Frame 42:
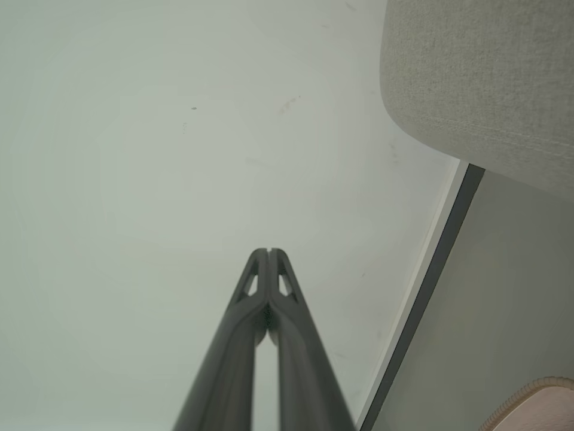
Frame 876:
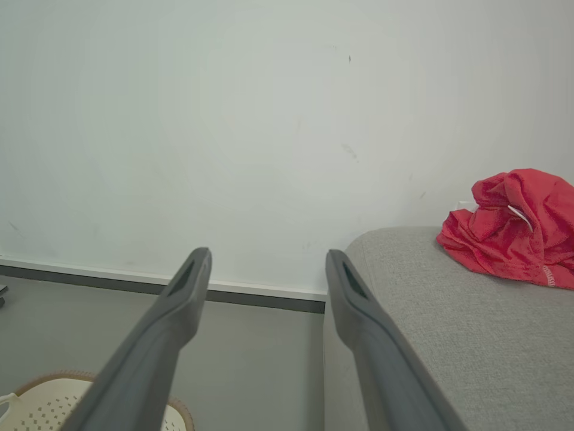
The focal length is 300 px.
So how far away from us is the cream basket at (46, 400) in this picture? 402 mm
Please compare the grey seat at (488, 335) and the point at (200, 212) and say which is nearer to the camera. the grey seat at (488, 335)
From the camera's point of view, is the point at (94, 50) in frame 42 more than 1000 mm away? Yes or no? no
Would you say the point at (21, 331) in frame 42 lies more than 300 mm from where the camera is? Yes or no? yes
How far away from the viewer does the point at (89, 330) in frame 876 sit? 679 mm
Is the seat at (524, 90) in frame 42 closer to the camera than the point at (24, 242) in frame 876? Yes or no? yes
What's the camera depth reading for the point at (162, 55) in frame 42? 484 mm
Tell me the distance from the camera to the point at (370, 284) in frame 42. 718 mm
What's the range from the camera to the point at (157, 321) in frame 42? 689 mm
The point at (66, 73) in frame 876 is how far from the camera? 589 mm
